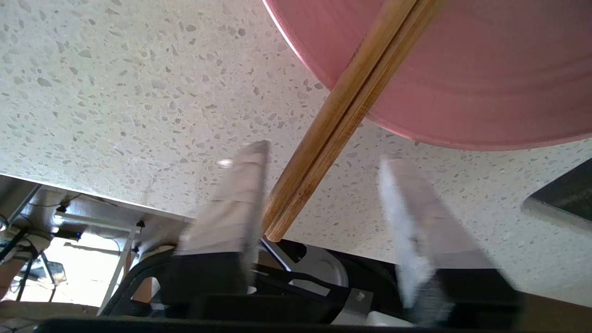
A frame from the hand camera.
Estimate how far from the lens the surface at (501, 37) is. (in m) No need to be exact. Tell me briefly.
The camera sees the surface at (501, 37) at a depth of 0.12 metres.
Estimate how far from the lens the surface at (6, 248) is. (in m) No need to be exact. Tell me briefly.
The camera sees the surface at (6, 248) at a depth of 1.28 metres.
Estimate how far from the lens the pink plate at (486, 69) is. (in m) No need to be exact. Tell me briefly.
The camera sees the pink plate at (486, 69) at a depth of 0.13 metres.
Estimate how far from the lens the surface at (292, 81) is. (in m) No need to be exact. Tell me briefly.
The camera sees the surface at (292, 81) at a depth of 0.13 metres.
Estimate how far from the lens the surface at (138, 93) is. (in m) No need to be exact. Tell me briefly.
The camera sees the surface at (138, 93) at a depth of 0.13 metres.
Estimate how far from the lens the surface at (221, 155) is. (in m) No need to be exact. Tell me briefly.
The camera sees the surface at (221, 155) at a depth of 0.16 metres.
